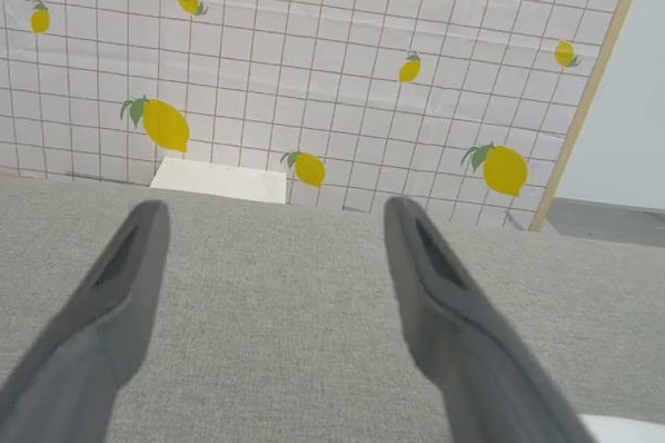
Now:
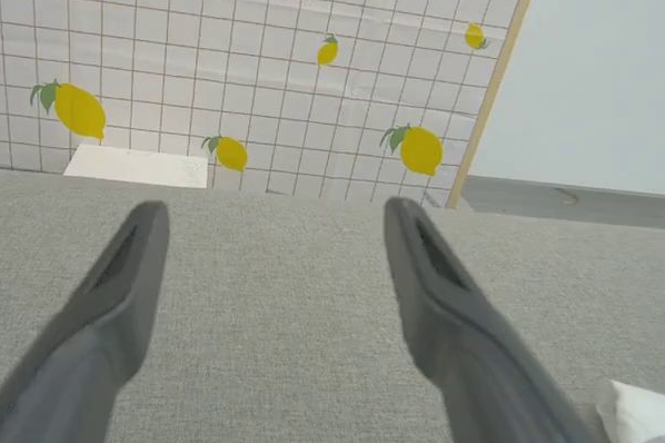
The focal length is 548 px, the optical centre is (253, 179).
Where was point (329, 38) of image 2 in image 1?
[412, 56]
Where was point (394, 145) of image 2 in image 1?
[476, 164]
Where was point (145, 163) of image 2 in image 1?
[226, 176]
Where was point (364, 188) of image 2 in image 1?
[443, 207]
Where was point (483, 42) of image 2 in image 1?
[574, 60]
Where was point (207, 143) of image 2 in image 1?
[286, 158]
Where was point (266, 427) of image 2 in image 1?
[376, 442]
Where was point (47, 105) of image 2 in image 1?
[135, 119]
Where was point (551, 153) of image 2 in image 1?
[644, 175]
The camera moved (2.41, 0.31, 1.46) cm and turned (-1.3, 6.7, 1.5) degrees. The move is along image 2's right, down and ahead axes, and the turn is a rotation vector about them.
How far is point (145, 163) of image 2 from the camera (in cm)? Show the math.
In image 1: (226, 176)
Lens distortion: small
With the camera's turn undone = (226, 176) rotated by (1.3, -6.7, -1.5) degrees = (161, 165)
Disparity in x = 161 − 145 = 16 px
Pixels from centre = 161 − 253 = -92 px
Depth = (focal length × move right − pixels from centre × move ahead) / disparity = (548 × 2.41 − (-92) × 1.46) / 16 = (1320.68 − (-134.32)) / 16 = 1455 / 16 = 90.9 cm
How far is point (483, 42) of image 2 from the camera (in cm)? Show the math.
In image 1: (574, 60)
Lens distortion: small
With the camera's turn undone = (574, 60) rotated by (1.3, -6.7, -1.5) degrees = (491, 47)
Disparity in x = 491 − 483 = 8 px, too small to triangulate
Depth by eye ≈ 89.2 cm
